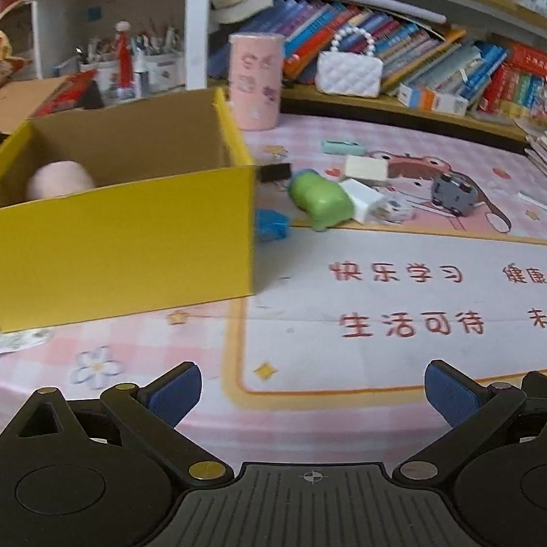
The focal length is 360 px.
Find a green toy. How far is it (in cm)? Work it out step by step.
Pixel: (317, 195)
Edges: (303, 210), (339, 184)
Size in pixels = √((339 - 303)² + (210 - 184)²) = 44 px
Actual size ≈ 4.8 cm
Depth = focal length · actual size / size in pixels = 360 · 4.8 / 44 = 39.3 cm
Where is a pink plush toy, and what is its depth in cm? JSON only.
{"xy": [59, 178], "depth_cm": 28.5}
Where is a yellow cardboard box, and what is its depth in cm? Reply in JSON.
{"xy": [164, 233], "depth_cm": 23.1}
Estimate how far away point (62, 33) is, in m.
0.584
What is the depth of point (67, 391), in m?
0.212
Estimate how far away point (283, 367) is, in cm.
26.0
